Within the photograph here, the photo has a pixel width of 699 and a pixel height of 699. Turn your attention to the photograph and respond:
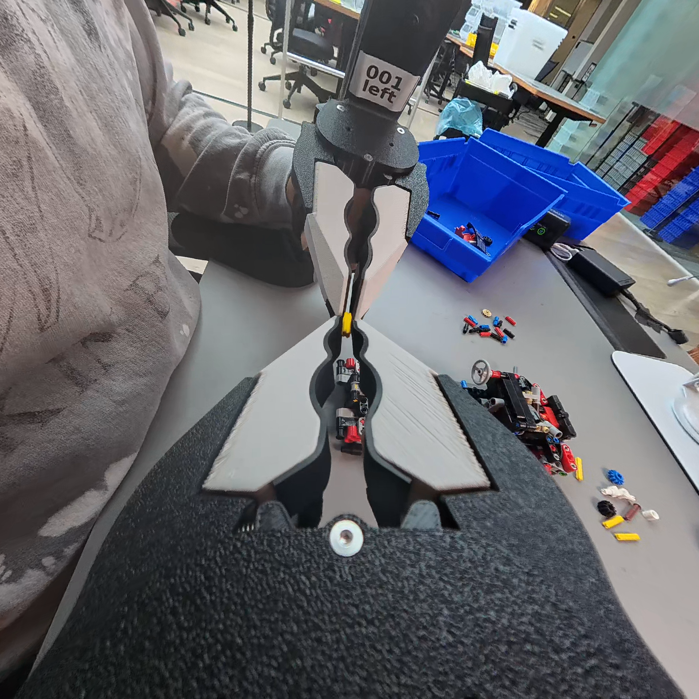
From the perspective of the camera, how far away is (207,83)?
2571mm

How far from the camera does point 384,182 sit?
19.6 centimetres

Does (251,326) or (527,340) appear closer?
(251,326)

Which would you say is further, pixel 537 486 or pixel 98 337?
pixel 98 337

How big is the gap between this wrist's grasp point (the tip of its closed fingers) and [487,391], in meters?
0.189

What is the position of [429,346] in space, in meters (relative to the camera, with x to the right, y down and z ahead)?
(0.091, -0.003, 0.337)

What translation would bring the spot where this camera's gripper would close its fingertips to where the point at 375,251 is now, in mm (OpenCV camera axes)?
(15, -42, 17)

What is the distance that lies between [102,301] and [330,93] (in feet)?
12.473

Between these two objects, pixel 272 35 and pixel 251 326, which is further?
pixel 272 35

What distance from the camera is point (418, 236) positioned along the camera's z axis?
443mm

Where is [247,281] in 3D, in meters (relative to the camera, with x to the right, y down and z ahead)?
(-0.111, -0.075, 0.320)

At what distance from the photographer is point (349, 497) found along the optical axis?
0.217 m

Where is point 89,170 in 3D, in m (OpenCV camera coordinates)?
(-0.131, -0.090, 0.148)

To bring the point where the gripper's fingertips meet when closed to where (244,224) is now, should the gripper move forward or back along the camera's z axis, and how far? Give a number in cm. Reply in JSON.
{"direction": "forward", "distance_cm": 18.8}

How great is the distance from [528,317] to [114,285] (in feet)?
1.570

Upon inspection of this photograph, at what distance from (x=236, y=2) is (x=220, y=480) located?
6489mm

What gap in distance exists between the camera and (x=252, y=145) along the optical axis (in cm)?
28.8

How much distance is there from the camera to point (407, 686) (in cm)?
3.7

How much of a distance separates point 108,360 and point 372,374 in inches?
6.33

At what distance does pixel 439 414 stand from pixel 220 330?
0.243 meters

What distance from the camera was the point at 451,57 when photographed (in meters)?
4.213

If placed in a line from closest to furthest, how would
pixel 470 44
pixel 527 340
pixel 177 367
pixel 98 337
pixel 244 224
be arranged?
1. pixel 98 337
2. pixel 177 367
3. pixel 244 224
4. pixel 527 340
5. pixel 470 44

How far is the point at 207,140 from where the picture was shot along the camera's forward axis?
0.292m

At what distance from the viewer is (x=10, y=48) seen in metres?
0.115

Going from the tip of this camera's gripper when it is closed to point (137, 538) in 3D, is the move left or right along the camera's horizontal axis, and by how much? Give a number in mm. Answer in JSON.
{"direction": "left", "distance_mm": 40}

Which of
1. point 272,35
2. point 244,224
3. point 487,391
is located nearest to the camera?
point 487,391

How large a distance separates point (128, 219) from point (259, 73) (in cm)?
411.5
